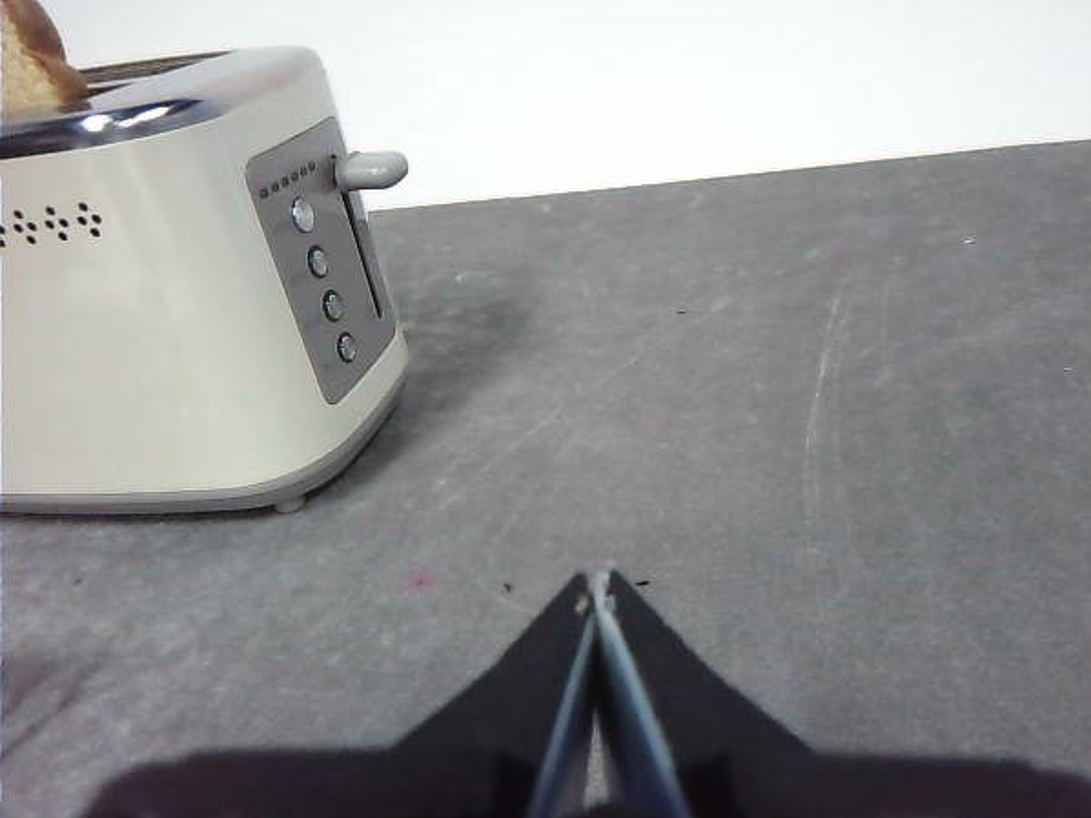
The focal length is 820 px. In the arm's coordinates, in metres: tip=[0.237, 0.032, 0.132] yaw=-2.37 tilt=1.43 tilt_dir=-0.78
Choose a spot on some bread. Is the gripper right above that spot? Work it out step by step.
Bread: at (42, 82)
Going straight down, the gripper lands: below the picture
Offset right in the picture: about -0.215 m
Offset up in the picture: about 0.255 m
Picture right, in the arm's axes = (cos(yaw), sin(yaw)) = (cos(-2.37), sin(-2.37)) = (-0.717, -0.697)
Picture up, in the arm's axes = (-sin(yaw), cos(yaw)) = (0.697, -0.717)
Move = offset right * picture right + offset up * picture up = -0.215 * (-0.717, -0.697) + 0.255 * (0.697, -0.717) = (0.332, -0.033) m
Goal = tip + move = (0.237, 0.032) + (0.332, -0.033) = (0.569, -0.001) m
Length of the move = sqrt(0.332^2 + (-0.033)^2) = 0.334 m
Lined up (within 0.02 m)? 0.334 >= 0.02, so no
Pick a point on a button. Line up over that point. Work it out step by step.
Button: at (301, 210)
Going straight down, the gripper lands: below the picture
Offset right in the picture: about -0.127 m
Offset up in the picture: about 0.257 m
Picture right, in the arm's axes = (cos(yaw), sin(yaw)) = (cos(-2.37), sin(-2.37)) = (-0.717, -0.697)
Picture up, in the arm's axes = (-sin(yaw), cos(yaw)) = (0.697, -0.717)
Move = offset right * picture right + offset up * picture up = -0.127 * (-0.717, -0.697) + 0.257 * (0.697, -0.717) = (0.270, -0.096) m
Goal = tip + move = (0.237, 0.032) + (0.270, -0.096) = (0.507, -0.064) m
Length of the move = sqrt(0.270^2 + (-0.096)^2) = 0.287 m
Already lined up (within 0.02 m)? 0.287 >= 0.02, so no
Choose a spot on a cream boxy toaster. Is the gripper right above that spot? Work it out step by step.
Cream boxy toaster: at (204, 359)
Going straight down, the gripper lands: below the picture
Offset right in the picture: about -0.163 m
Offset up in the picture: about 0.210 m
Picture right, in the arm's axes = (cos(yaw), sin(yaw)) = (cos(-2.37), sin(-2.37)) = (-0.717, -0.697)
Picture up, in the arm's axes = (-sin(yaw), cos(yaw)) = (0.697, -0.717)
Move = offset right * picture right + offset up * picture up = -0.163 * (-0.717, -0.697) + 0.210 * (0.697, -0.717) = (0.263, -0.037) m
Goal = tip + move = (0.237, 0.032) + (0.263, -0.037) = (0.500, -0.005) m
Length of the move = sqrt(0.263^2 + (-0.037)^2) = 0.266 m
Lined up (within 0.02 m)? 0.266 >= 0.02, so no
